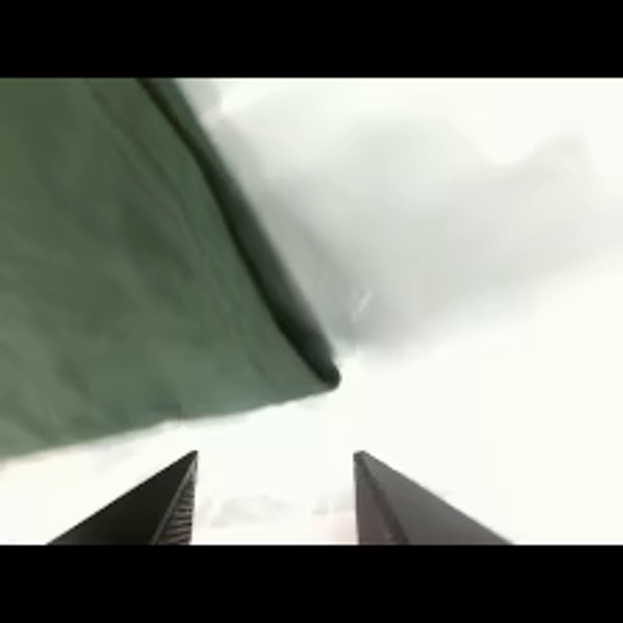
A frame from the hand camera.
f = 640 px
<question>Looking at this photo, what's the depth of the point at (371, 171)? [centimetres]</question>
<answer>16.5 centimeters</answer>
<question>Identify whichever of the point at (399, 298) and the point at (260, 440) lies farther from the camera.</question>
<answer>The point at (260, 440)</answer>
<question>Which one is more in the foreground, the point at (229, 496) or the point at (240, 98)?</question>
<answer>The point at (240, 98)</answer>
